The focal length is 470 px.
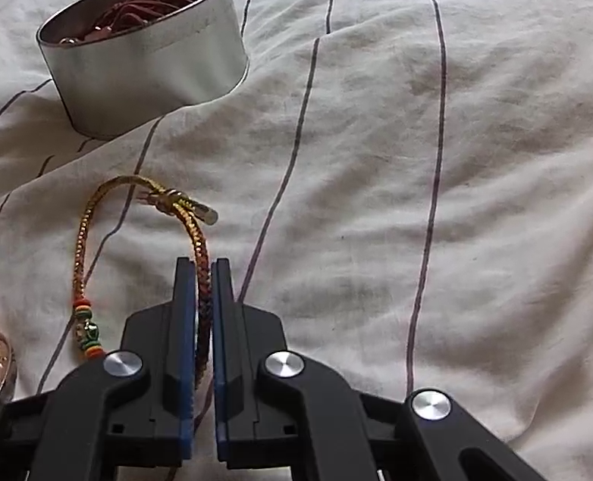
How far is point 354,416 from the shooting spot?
0.073 m

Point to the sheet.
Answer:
(505, 107)

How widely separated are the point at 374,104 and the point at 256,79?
49 mm

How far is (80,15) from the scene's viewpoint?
209mm

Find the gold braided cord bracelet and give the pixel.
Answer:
[126, 202]

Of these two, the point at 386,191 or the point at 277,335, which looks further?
the point at 386,191

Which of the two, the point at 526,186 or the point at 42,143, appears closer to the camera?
the point at 526,186

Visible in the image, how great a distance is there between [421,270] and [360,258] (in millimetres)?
19

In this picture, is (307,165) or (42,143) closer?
(307,165)

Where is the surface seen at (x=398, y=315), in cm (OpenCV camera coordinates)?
(3.0, 2.2, 13.2)

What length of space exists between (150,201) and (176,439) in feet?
0.364

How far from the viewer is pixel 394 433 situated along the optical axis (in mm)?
78

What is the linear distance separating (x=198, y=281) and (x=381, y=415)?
2.49 inches

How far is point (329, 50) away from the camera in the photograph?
0.606ft

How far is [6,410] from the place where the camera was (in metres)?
0.065

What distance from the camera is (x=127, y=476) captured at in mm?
102

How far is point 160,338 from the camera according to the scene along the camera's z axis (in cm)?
9.3

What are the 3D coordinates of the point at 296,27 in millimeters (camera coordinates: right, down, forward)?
(3, -106, 218)

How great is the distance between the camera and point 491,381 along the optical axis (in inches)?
4.52
